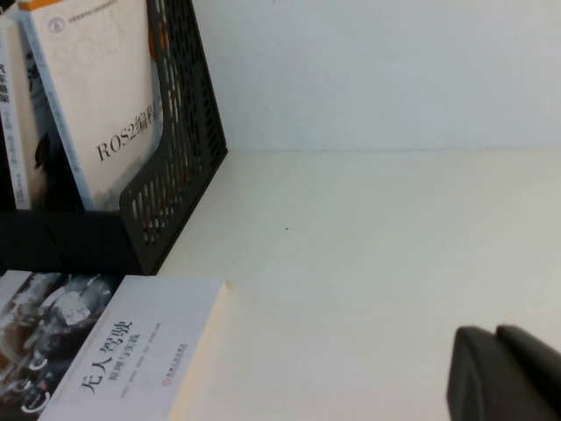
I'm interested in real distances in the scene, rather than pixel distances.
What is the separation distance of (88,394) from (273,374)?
14.6 cm

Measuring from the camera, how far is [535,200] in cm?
55.2

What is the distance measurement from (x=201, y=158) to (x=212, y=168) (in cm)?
3.5

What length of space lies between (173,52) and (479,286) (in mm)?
405

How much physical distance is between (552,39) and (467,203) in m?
0.190

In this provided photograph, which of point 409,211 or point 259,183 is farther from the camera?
point 259,183

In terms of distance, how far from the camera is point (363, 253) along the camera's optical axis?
1.707ft

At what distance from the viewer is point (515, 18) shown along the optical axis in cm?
54.9

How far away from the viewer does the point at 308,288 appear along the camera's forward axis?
49.2 centimetres

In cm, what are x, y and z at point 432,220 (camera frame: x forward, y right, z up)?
(54.8, 16.2, 0.4)

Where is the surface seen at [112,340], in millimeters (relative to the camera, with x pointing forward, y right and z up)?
(462, -143, -102)

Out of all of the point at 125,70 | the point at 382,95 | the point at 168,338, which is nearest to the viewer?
the point at 168,338

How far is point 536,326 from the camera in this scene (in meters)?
0.423

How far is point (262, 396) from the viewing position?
1.329 feet

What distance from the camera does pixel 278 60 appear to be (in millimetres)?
638

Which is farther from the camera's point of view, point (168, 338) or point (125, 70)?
point (125, 70)

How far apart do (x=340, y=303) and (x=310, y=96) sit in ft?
0.969

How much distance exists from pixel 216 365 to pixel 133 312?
103 mm

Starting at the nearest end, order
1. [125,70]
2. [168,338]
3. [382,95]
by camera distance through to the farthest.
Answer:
[168,338]
[125,70]
[382,95]

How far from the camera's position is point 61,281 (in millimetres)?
533

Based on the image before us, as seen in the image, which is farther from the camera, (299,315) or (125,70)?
(125,70)

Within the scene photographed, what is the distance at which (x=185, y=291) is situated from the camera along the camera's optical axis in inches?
19.71

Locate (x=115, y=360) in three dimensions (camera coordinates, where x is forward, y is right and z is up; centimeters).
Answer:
(44.5, -13.5, -11.4)
